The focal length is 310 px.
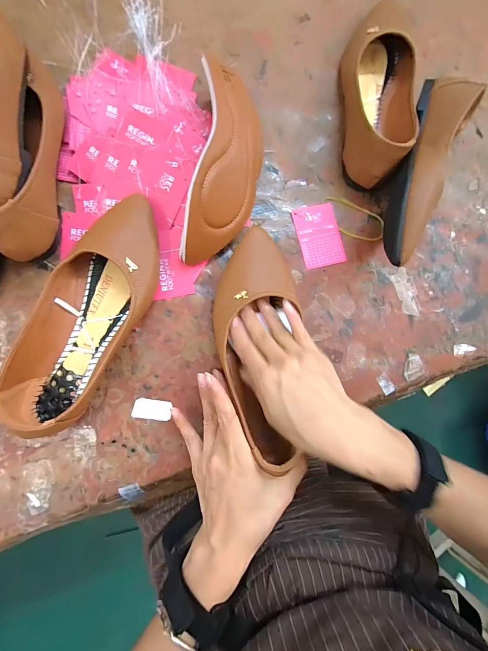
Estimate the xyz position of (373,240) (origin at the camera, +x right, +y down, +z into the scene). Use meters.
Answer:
(0.160, -0.106, 0.381)

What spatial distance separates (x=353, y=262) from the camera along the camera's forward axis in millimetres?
377

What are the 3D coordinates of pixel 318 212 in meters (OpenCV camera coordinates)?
(0.090, -0.137, 0.373)

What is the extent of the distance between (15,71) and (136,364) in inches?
11.41

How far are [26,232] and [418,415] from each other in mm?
1197

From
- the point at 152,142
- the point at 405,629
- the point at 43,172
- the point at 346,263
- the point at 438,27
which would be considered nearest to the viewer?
the point at 405,629

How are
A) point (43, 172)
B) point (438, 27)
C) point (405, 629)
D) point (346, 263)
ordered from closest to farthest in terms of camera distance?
point (405, 629) → point (43, 172) → point (346, 263) → point (438, 27)

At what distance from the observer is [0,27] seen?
278mm

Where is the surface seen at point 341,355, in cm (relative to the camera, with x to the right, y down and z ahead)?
(11.5, 3.5, 36.1)

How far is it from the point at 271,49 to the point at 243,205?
0.738ft

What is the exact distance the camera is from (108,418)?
322 mm

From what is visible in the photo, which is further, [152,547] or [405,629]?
[152,547]

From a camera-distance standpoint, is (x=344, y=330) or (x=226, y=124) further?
(x=344, y=330)

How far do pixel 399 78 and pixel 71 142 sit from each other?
404 mm

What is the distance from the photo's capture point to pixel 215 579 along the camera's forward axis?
0.849 ft

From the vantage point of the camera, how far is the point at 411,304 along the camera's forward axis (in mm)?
382

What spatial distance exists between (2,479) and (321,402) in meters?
0.32

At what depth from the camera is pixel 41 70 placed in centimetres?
32.0

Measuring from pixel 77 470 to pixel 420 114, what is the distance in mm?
542

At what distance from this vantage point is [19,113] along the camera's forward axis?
0.897ft

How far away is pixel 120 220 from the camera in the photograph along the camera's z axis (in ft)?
1.01

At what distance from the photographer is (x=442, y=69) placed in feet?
1.42
